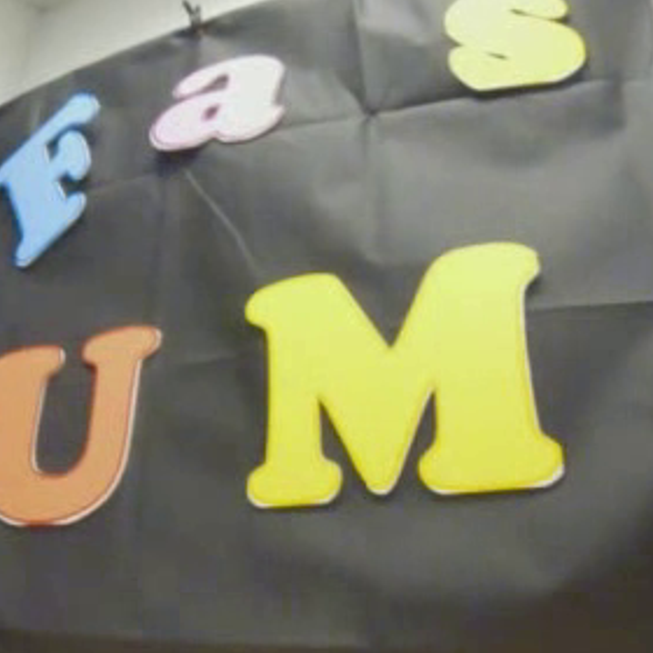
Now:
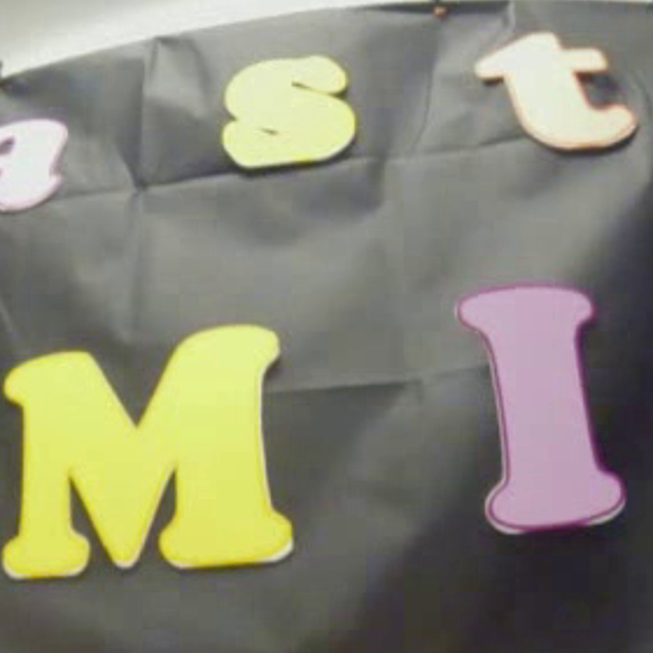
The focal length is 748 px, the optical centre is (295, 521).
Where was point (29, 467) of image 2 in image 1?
[275, 393]
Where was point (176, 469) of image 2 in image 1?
[434, 392]
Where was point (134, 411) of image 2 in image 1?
[387, 332]
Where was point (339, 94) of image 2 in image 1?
[562, 20]
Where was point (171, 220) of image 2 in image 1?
[407, 143]
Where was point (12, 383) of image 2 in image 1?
[254, 307]
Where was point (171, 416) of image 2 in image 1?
[427, 336]
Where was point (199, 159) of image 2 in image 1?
[428, 84]
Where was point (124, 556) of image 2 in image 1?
[380, 483]
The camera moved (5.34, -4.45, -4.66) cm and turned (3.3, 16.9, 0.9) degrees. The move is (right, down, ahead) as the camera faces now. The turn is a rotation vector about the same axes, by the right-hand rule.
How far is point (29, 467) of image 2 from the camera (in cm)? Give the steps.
In image 1: (275, 393)
Lens distortion: too large to triangulate
Estimated depth ≈ 85.9 cm
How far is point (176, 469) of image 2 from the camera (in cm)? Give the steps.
In image 1: (434, 392)
Lens distortion: too large to triangulate
Estimated depth ≈ 82.2 cm
